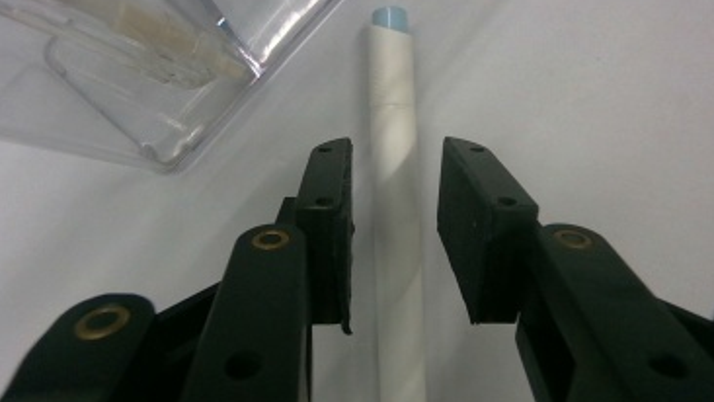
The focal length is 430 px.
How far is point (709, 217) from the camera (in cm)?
12.4
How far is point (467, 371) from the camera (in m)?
0.122
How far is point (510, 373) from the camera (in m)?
0.122
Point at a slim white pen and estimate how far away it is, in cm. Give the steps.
Position in the image: (396, 237)
Edges: (373, 217), (418, 216)
Apparent size = sqrt((418 - 373)**2 + (217 - 216)**2) = 45 px
Real size ~ 1.2 cm
Distance from the camera = focal length * real size / apparent size = 430 * 1.2 / 45 = 11.5 cm
